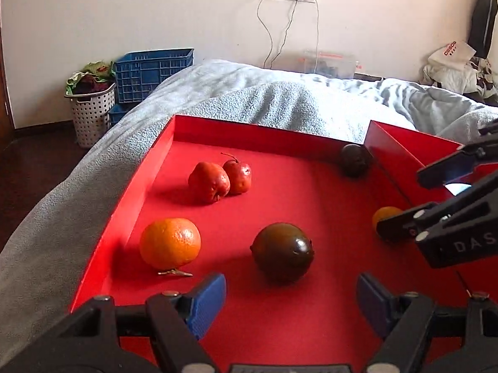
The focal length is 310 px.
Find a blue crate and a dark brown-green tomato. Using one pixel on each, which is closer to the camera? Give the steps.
Blue crate: at (139, 72), depth ≈ 149.2 cm
Dark brown-green tomato: at (283, 253), depth ≈ 19.7 cm
Depths: 19.7 < 149.2
Closer to the camera: dark brown-green tomato
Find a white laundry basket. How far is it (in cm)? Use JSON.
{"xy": [90, 110], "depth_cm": 143.1}
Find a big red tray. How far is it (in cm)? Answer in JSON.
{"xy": [309, 321], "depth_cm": 18.6}
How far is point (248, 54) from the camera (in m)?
1.824
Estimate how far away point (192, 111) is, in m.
0.393
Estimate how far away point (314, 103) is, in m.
0.450
